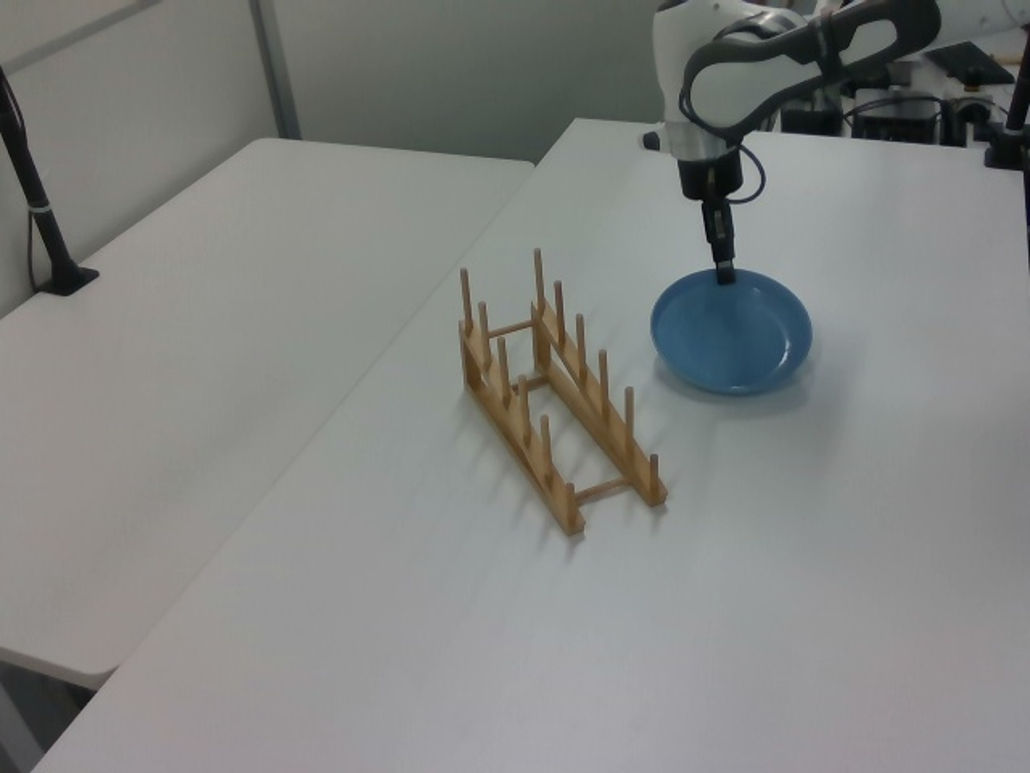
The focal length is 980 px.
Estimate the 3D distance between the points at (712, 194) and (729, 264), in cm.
11.0
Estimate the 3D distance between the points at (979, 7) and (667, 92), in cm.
35.2
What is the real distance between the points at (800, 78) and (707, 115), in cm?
10.1
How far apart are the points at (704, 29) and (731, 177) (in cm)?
18.0
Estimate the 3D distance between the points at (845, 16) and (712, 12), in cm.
19.2
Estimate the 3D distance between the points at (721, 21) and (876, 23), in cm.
20.9
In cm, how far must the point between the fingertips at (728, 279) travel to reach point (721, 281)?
1.4
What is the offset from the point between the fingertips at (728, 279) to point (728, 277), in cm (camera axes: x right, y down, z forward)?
-0.4, 0.0, -1.8
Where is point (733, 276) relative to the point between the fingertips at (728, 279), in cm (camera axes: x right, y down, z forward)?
0.2, -0.2, -2.1
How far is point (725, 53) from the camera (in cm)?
99.7
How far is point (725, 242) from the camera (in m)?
1.199
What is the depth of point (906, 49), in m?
0.918
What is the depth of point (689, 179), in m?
1.194
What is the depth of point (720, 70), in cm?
99.9
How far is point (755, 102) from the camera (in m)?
0.999
